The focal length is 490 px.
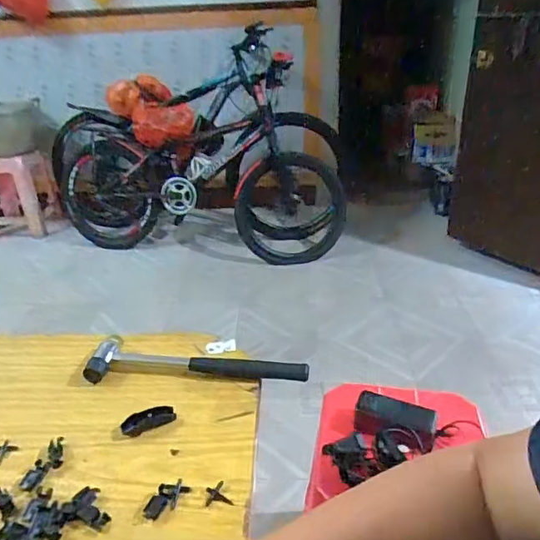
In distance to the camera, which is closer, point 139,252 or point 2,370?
point 2,370

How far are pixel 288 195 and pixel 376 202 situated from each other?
0.546 metres

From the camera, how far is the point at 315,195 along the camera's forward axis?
2.630 metres

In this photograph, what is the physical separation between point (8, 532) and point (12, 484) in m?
0.051

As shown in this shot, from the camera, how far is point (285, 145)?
2.347 m

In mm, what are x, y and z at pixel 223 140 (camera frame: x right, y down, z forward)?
(-232, -647, 2424)

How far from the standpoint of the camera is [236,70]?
2344 millimetres

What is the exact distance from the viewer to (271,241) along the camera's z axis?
257.6 centimetres

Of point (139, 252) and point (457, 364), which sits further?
point (139, 252)

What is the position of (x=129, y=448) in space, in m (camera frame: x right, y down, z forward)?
(-0.131, 0.166, 0.457)

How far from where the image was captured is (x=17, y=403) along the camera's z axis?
516mm

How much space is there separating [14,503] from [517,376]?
1633 mm

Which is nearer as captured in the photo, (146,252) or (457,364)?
(457,364)

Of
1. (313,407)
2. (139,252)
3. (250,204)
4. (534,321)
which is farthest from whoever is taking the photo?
(250,204)

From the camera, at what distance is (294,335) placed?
1.876 m

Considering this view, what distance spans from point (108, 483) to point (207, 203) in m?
2.600

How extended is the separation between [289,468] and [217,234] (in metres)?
1.779

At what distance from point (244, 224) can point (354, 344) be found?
102.4cm

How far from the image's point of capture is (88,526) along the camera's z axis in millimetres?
385

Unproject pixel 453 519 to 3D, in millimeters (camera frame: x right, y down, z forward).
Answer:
(111, 151, 297)

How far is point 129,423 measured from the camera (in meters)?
0.467

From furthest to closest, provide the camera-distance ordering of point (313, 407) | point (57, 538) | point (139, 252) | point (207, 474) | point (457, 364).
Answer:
point (139, 252) → point (457, 364) → point (313, 407) → point (207, 474) → point (57, 538)

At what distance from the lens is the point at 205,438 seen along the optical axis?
18.34 inches
